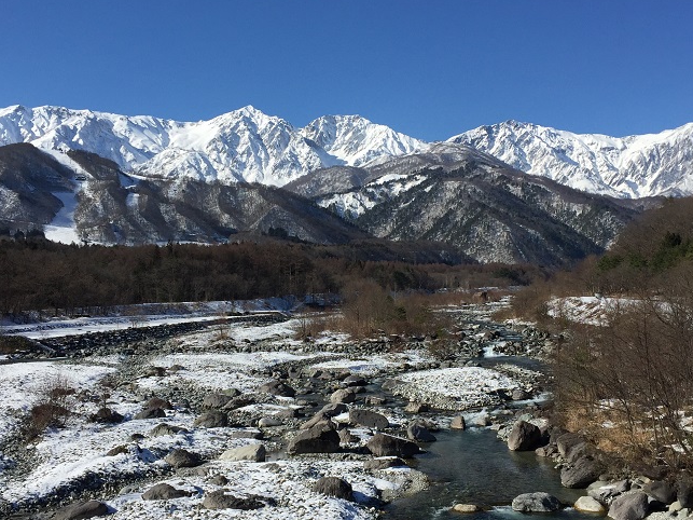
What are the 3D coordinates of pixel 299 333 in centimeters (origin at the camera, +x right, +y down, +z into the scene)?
(-495, 778, 6253)

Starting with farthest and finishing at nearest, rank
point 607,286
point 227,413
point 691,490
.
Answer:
1. point 607,286
2. point 227,413
3. point 691,490

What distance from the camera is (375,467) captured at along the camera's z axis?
19.1 metres

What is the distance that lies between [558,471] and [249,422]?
1344 cm

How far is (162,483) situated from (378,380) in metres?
21.8

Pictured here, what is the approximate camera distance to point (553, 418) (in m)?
22.8

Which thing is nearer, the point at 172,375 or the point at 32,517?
the point at 32,517

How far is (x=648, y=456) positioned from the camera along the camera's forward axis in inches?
666

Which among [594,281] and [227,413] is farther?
[594,281]

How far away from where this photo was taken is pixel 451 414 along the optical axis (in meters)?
27.1

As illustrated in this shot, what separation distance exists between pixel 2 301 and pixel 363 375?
53005mm

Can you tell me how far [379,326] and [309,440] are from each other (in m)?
40.0

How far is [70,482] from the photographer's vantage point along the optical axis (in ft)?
57.7

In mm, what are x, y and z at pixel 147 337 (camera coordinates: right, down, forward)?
(-22258, 8662, 67002)

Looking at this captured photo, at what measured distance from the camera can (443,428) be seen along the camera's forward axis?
2451cm

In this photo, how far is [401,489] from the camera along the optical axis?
57.0 ft

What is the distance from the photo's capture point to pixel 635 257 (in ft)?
238

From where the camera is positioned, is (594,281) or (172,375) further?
(594,281)

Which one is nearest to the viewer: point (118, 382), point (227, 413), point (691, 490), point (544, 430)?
point (691, 490)

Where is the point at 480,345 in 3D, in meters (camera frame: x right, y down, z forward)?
(11.54, 7.42, 51.12)

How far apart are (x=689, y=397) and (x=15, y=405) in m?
27.2

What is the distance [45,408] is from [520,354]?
32.7 m

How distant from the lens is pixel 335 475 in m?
18.3
